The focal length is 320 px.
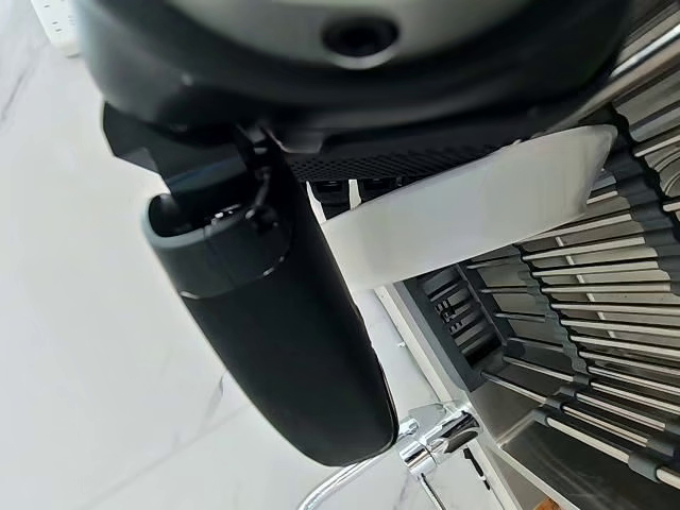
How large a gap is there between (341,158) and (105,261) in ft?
1.72

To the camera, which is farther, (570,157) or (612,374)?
(612,374)

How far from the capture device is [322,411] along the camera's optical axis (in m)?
0.08

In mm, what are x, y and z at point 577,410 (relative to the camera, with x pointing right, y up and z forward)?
(174, -105, 232)

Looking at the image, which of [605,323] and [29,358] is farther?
[29,358]

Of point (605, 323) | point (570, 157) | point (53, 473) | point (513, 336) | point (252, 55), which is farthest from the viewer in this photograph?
point (53, 473)

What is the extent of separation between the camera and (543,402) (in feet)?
0.88

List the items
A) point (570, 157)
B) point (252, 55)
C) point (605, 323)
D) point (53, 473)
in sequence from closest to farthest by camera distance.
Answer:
point (252, 55) < point (570, 157) < point (605, 323) < point (53, 473)

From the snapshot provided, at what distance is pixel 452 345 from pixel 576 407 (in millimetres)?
114

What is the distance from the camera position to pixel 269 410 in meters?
0.08

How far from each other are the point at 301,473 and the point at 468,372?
322 mm

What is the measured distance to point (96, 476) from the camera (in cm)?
44.6

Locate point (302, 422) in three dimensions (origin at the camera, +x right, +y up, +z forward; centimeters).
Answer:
(-0.9, -3.8, 7.8)

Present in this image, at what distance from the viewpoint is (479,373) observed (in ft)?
1.07

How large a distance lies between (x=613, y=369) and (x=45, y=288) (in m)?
0.65

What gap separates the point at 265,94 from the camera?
44 millimetres

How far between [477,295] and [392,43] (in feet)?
1.06

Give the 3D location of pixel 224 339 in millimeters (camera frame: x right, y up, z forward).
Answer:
(-23, -15, 65)

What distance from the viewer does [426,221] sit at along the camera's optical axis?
0.476 feet

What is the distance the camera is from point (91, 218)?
0.47m

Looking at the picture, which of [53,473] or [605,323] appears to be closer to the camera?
[605,323]

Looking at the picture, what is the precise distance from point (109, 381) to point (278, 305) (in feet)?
1.73

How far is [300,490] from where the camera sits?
487 millimetres
